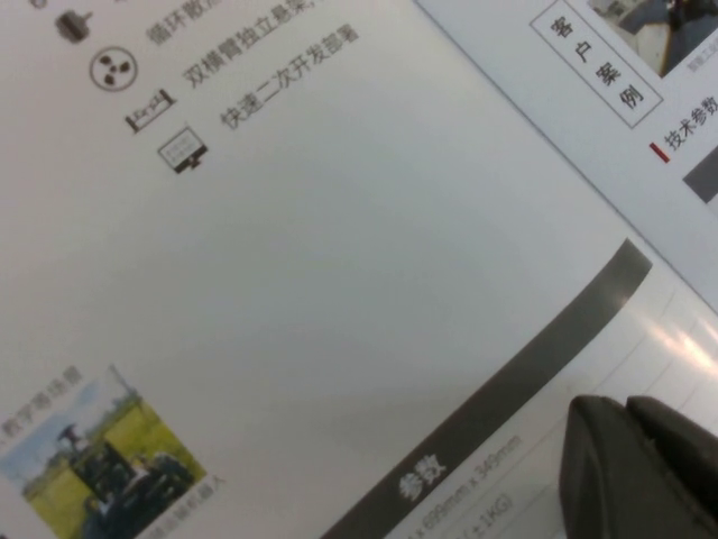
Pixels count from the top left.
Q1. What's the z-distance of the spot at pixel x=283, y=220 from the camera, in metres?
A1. 0.145

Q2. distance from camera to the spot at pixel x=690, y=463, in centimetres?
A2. 9.0

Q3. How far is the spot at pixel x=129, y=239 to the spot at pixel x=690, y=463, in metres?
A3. 0.106

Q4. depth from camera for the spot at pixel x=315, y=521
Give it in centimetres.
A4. 12.6

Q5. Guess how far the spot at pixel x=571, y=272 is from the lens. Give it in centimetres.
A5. 14.3

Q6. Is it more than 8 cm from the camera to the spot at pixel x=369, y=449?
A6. yes

